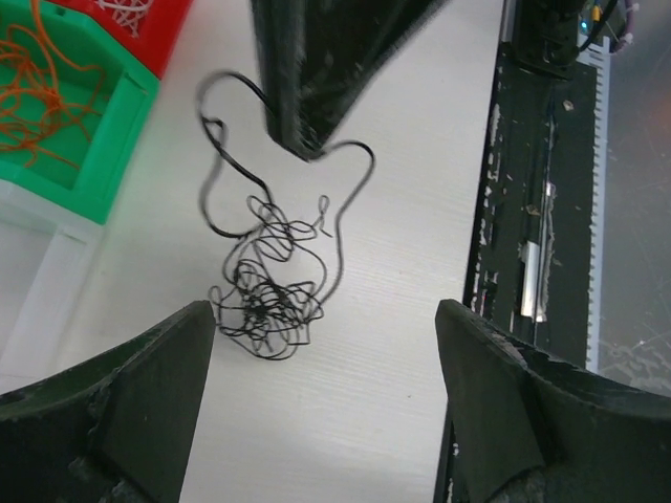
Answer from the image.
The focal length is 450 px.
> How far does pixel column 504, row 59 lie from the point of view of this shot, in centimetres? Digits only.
46.5
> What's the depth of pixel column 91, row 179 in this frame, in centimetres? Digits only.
30.2
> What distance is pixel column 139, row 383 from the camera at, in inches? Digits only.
3.5
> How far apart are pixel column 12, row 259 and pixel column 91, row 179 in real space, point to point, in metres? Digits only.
0.085
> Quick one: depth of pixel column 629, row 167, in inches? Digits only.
18.4
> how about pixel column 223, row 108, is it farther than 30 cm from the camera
Yep.
